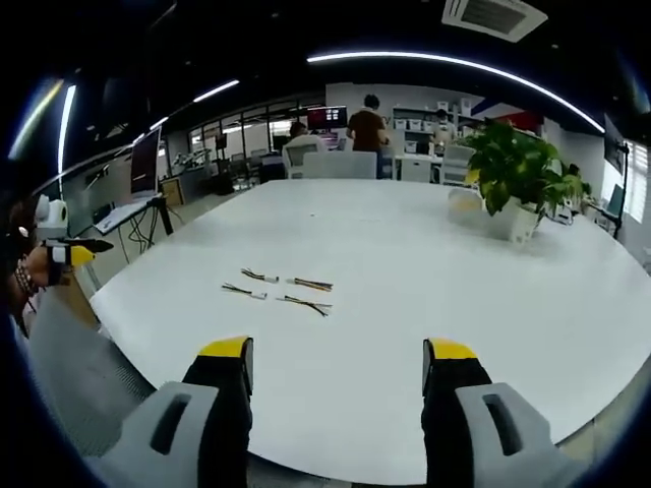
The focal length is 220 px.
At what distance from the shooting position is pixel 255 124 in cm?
511.5

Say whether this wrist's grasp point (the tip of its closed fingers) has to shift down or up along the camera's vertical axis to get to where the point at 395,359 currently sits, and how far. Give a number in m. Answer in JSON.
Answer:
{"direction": "down", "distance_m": 0.081}

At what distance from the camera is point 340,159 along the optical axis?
1.171m

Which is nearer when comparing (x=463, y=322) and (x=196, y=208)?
(x=463, y=322)

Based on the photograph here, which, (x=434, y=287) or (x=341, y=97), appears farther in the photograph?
(x=341, y=97)

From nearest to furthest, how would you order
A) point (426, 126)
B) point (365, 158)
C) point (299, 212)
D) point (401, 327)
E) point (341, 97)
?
point (401, 327), point (299, 212), point (365, 158), point (426, 126), point (341, 97)

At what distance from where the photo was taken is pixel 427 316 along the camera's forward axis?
0.280 metres

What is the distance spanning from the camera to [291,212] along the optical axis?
696 millimetres

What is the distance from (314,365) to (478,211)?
0.579 meters

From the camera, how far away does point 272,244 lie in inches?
19.86

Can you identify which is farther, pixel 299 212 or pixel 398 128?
pixel 398 128

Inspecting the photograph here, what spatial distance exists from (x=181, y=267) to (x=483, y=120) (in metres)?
6.403

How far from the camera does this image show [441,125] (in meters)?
3.272

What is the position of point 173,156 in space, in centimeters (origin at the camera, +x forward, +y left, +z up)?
(480.4, 494.5, 279.0)

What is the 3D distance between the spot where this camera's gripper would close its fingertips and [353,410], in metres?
0.123

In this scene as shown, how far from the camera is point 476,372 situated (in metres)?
0.063

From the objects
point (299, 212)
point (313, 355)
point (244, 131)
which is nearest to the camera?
point (313, 355)

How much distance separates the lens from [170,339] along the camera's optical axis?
9.46 inches

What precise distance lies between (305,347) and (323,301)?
90 mm

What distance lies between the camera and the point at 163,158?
4.465 m

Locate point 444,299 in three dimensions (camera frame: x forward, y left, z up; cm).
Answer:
(30.8, -17.9, -8.6)

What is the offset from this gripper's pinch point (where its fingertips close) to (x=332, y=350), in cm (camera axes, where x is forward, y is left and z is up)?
(11.8, 1.3, -7.4)

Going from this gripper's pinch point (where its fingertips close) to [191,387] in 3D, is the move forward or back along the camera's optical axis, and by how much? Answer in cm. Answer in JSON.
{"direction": "back", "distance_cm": 7.4}

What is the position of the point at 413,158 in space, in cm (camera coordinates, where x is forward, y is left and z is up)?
(264.5, -110.3, 122.2)

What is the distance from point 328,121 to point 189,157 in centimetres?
396.3

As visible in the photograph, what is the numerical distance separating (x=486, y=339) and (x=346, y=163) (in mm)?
1130

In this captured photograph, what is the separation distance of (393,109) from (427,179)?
2.977 meters
